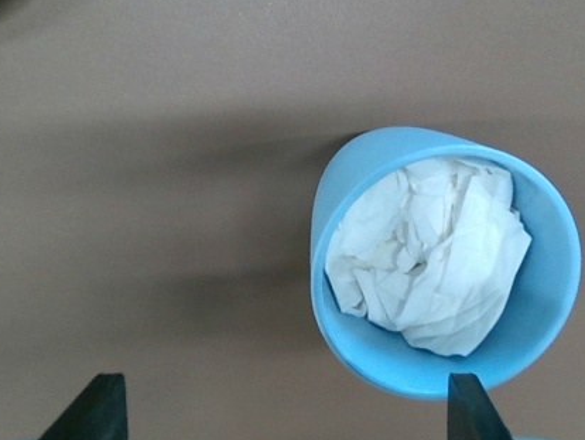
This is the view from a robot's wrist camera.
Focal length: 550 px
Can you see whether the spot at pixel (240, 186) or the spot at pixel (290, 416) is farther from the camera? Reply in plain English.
The spot at pixel (290, 416) is further.

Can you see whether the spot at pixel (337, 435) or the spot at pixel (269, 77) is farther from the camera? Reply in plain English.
The spot at pixel (337, 435) is further.

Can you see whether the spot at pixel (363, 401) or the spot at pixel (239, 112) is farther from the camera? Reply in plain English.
The spot at pixel (363, 401) is further.

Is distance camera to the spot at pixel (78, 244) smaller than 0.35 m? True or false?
true

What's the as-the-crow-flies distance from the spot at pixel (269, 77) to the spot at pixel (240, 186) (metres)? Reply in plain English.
Looks like 0.051 m.

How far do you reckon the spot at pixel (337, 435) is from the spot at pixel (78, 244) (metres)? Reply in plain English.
Just about 0.163 m.

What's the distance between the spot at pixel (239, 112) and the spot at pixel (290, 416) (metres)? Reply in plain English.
I get 0.158 m.

